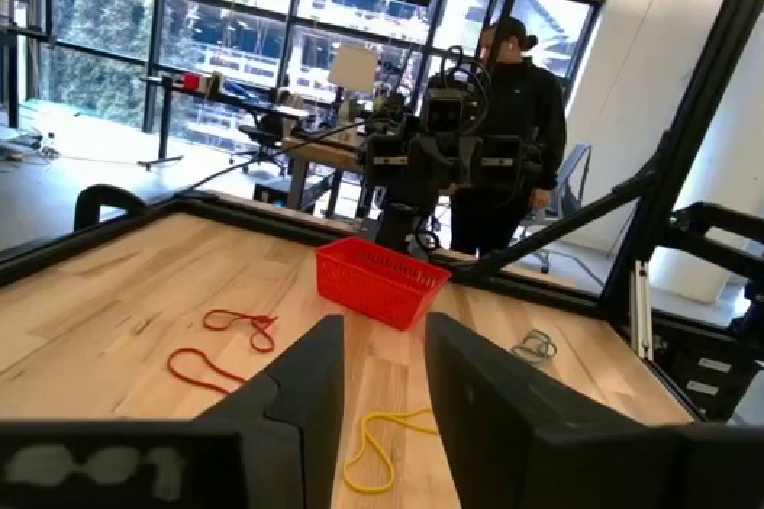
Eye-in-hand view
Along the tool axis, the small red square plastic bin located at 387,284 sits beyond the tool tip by 15.9 inches.
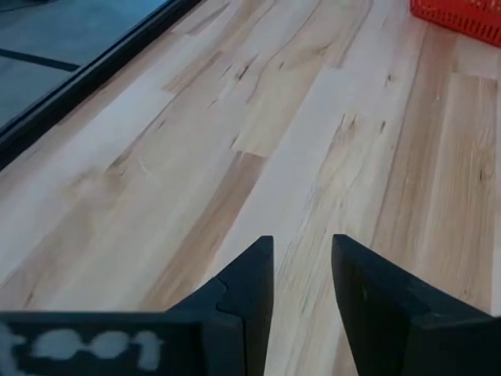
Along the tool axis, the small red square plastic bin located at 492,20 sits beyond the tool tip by 12.0 inches.
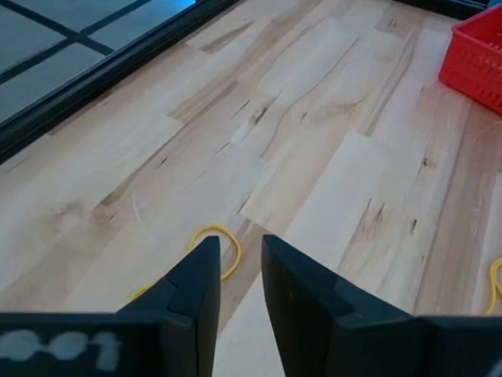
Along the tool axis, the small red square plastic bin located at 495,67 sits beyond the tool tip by 10.4 inches.
